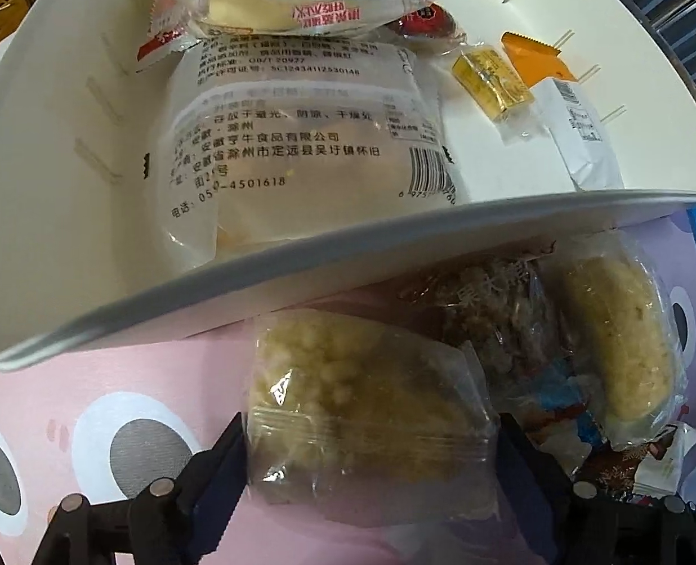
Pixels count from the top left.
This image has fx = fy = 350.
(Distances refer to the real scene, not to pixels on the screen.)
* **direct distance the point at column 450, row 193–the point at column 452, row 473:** 91 millimeters.
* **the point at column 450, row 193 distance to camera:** 114 millimeters.
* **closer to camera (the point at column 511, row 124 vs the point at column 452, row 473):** The point at column 452, row 473.
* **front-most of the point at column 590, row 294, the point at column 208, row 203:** The point at column 208, row 203.
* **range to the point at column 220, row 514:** 72 millimeters.
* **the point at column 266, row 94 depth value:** 94 millimeters.
